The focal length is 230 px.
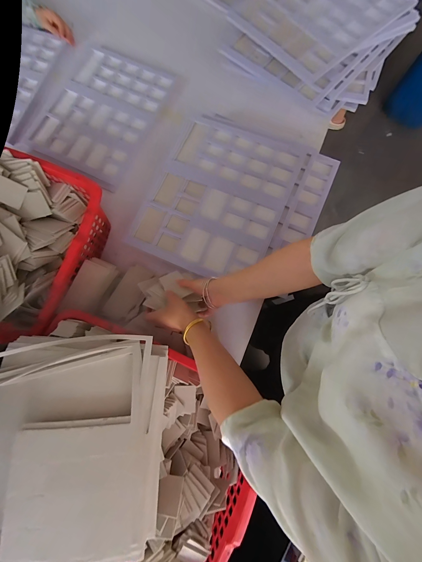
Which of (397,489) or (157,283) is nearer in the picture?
(397,489)

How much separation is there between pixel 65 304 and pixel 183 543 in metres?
0.508

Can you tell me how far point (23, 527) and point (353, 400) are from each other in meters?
0.434

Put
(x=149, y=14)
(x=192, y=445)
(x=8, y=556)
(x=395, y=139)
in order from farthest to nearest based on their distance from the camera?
(x=395, y=139) > (x=149, y=14) > (x=192, y=445) > (x=8, y=556)

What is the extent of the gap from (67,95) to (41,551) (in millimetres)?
1084

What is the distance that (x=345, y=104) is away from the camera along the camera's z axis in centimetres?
70.8

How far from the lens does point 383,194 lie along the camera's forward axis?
5.996ft

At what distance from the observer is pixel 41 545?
0.296 meters

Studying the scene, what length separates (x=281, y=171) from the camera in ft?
2.055

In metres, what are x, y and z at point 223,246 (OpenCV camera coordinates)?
(0.033, -0.089, 0.594)

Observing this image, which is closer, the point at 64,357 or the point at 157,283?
the point at 64,357

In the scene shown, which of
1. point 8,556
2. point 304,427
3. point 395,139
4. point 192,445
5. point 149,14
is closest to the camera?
point 304,427

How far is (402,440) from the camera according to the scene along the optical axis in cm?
16.3

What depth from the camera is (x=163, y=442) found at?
47.5 centimetres

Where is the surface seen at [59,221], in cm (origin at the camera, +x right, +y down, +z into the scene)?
(-36.9, -14.5, 56.5)

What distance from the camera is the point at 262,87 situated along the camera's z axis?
692 mm

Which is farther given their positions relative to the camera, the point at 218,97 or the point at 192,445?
the point at 218,97

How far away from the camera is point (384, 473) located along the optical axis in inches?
6.03

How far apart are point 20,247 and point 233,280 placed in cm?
45.0

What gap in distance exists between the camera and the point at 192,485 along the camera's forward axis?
43.7 cm

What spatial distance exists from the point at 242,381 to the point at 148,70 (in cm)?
97.5

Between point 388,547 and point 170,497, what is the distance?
1.275ft

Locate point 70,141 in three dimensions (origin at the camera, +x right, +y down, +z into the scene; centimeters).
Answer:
(-43.5, -43.2, 71.9)
